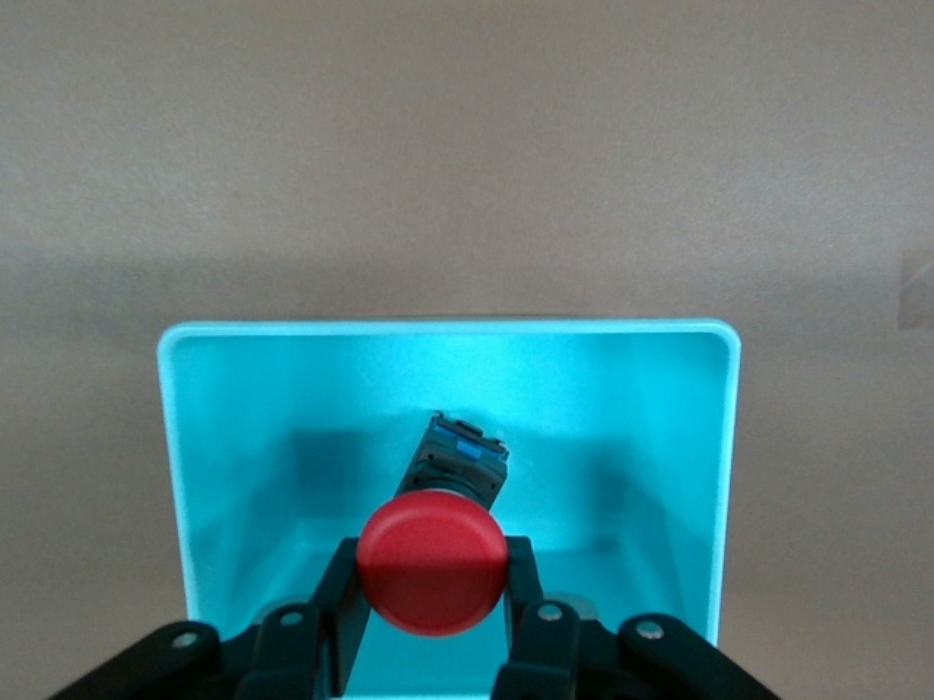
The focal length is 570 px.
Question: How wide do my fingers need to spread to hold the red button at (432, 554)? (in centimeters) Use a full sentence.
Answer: In reality, the red button at (432, 554) is 4 centimeters wide.

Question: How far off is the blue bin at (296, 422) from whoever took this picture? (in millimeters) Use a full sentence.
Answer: The camera sees the blue bin at (296, 422) at a depth of 217 millimeters.

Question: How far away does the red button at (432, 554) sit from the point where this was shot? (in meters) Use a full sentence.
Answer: Seen from the camera, the red button at (432, 554) lies at a depth of 0.14 meters.

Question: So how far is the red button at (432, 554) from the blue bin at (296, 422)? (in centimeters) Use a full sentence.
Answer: From the red button at (432, 554) to the blue bin at (296, 422) it is 10 centimeters.

